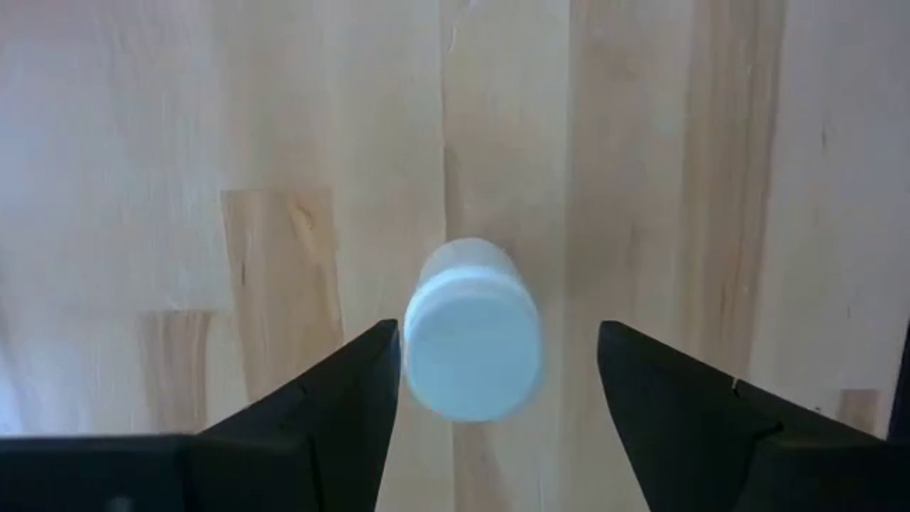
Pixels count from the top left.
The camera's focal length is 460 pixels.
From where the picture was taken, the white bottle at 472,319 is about 4.8 inches away.
